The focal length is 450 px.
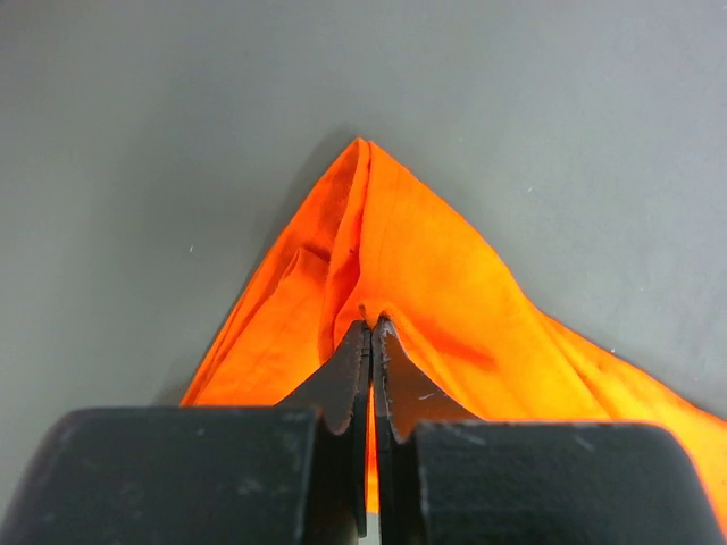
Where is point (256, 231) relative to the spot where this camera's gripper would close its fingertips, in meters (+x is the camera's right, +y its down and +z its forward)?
(-0.051, -0.038, 0.046)

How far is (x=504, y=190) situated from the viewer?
239 millimetres

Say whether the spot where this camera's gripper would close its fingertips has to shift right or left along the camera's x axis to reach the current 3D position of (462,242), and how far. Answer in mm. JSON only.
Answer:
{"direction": "right", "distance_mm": 47}

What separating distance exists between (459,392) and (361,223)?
10.9cm

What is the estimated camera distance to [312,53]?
0.621ft

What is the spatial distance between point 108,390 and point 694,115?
0.36 m

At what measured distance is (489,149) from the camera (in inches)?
9.08

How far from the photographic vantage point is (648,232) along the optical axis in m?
0.29

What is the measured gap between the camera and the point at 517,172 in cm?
24.0

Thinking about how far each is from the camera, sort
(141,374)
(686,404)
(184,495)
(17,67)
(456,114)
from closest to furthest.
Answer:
(184,495) → (17,67) → (141,374) → (456,114) → (686,404)

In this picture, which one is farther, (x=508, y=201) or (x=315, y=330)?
(x=508, y=201)

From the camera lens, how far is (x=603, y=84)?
0.25 m

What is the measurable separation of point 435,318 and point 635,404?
0.572ft

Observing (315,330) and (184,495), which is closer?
(184,495)

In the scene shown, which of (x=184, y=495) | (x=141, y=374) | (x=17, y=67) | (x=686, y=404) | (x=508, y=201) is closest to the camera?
(x=184, y=495)

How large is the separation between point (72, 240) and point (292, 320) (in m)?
0.09

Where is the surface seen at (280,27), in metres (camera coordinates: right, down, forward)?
(-0.037, -0.102, 0.182)

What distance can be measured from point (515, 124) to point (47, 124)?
0.21 m

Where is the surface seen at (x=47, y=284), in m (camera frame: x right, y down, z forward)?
(-0.125, 0.004, 0.171)

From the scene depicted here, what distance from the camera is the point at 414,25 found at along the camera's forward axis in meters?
0.20

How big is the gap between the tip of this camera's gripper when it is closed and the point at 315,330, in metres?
0.06

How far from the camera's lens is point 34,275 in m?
0.17

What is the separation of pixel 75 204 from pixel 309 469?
176 mm

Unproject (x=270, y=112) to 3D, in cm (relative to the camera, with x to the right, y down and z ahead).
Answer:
(-4.2, -6.8, 18.8)

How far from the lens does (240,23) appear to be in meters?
0.18

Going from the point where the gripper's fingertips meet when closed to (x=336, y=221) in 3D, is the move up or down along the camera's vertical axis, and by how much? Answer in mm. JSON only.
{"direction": "up", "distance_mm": 42}

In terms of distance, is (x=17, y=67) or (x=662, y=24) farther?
(x=662, y=24)
